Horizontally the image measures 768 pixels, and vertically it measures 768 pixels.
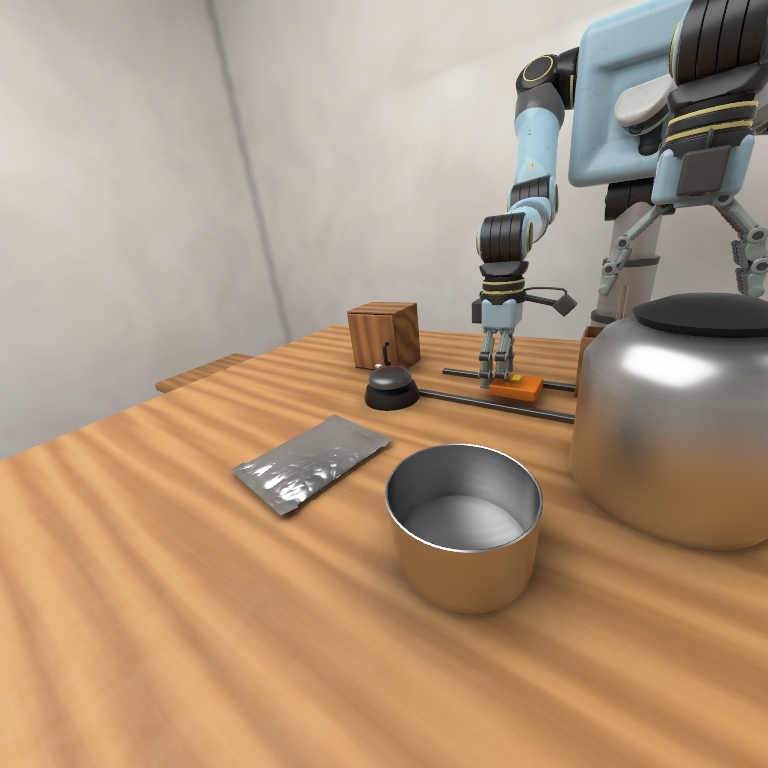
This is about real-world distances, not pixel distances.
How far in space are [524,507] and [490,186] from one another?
1.455 meters

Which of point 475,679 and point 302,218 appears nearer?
point 475,679

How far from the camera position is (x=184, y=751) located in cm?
20.9

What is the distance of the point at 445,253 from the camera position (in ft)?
5.276

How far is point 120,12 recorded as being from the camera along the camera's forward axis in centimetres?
149.4

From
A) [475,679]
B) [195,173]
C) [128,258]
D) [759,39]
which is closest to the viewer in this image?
[475,679]

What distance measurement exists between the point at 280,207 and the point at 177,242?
616 mm

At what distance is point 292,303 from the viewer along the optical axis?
2333 mm

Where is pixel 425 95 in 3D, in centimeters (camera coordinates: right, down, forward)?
(16.9, -117.8, 139.4)

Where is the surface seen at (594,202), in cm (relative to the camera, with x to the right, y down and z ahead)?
(76.0, -65.5, 123.2)

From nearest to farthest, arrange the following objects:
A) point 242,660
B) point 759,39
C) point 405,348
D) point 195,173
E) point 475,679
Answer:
point 475,679 → point 242,660 → point 759,39 → point 405,348 → point 195,173

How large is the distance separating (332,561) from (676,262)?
1477 millimetres

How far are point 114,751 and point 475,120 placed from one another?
1765 mm

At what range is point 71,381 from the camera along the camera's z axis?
153.7 cm

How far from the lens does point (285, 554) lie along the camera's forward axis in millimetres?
333

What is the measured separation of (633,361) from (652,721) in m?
0.234

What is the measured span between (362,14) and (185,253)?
1355 mm

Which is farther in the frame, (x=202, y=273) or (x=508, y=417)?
(x=202, y=273)

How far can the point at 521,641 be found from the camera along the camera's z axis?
0.797ft

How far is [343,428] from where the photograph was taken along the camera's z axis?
1.717ft

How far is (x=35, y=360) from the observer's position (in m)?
1.432

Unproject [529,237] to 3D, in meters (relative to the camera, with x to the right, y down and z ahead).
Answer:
(0.206, -0.208, 0.484)
